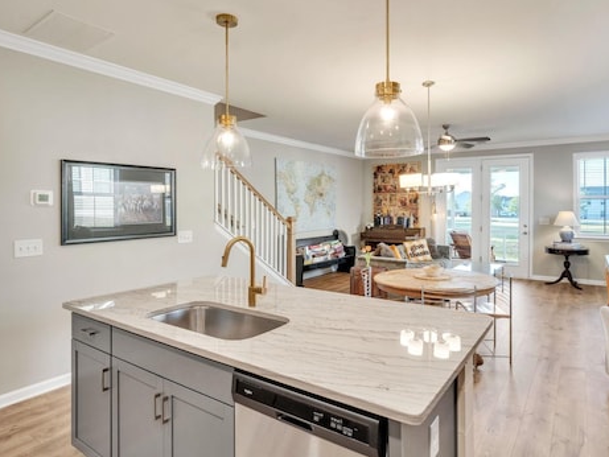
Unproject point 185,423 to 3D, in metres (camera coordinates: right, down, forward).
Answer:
(-0.46, 0.77, 1.61)

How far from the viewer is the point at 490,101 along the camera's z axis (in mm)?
4062

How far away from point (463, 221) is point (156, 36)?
20.9 feet

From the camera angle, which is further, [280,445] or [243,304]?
[243,304]

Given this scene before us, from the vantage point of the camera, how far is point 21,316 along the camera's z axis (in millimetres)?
3052

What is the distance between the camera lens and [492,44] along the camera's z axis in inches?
103

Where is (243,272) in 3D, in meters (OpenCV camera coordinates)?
(-0.69, 0.51, 4.63)

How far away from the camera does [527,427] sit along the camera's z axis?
2342 millimetres

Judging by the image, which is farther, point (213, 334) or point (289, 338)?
point (213, 334)

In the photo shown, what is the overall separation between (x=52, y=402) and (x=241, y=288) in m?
1.77

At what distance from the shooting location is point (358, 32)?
2.53 meters

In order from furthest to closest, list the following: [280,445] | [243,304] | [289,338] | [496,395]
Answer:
1. [496,395]
2. [243,304]
3. [289,338]
4. [280,445]

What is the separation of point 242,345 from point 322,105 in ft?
11.5

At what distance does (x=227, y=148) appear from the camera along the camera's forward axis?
7.99ft

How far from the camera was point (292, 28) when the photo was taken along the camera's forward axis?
2.53 m

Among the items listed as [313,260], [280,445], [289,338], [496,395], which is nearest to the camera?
[280,445]

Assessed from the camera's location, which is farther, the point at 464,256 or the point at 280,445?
the point at 464,256

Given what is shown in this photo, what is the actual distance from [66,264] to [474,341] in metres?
3.08

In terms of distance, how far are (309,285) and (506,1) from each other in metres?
5.15

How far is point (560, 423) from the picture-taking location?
2350 mm

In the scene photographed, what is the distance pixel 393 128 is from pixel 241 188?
3.25 m

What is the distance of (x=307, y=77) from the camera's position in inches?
137

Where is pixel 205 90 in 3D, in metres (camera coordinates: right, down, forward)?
(-0.99, -1.41, 3.95)
